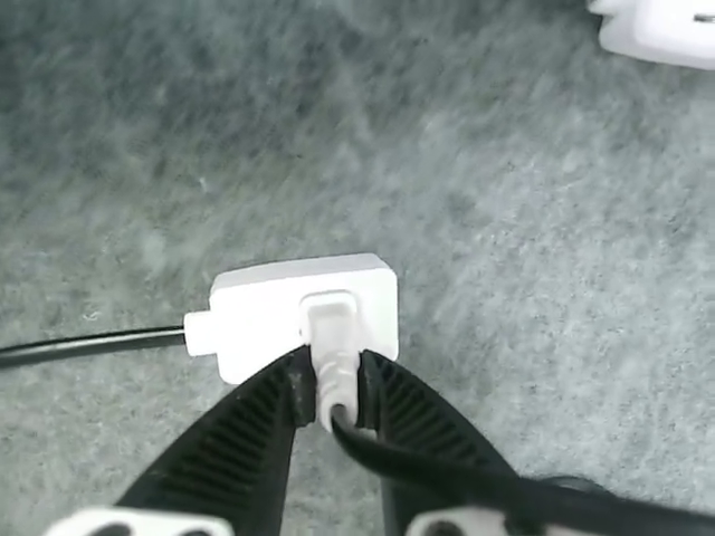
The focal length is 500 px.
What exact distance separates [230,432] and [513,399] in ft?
0.383

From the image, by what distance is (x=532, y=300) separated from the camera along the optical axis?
0.546 feet

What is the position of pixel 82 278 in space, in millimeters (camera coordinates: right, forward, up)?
(-74, 132, -3)

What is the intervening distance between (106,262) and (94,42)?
5.3 cm

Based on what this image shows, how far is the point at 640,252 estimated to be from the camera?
0.558 feet

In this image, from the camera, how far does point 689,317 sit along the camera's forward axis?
0.186m

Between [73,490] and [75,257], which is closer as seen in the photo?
[75,257]

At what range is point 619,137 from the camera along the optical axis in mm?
153

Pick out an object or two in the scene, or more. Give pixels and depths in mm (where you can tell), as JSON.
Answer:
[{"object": "white plug", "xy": [332, 336]}, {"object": "grey carpet", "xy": [169, 134], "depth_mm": 124}, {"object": "white socket", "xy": [274, 307]}, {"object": "black cord", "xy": [78, 350]}]

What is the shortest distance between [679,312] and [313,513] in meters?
0.149

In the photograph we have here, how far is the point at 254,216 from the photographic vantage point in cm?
13.6

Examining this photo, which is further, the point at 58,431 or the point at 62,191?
the point at 58,431

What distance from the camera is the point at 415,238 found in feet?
0.488

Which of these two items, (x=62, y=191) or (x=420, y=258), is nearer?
(x=62, y=191)

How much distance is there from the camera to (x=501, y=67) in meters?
0.137

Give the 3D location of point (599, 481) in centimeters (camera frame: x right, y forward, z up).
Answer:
(9.5, 20.8, -8.8)

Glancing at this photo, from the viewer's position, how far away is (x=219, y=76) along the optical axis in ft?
0.401

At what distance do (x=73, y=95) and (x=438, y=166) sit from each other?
3.65 inches
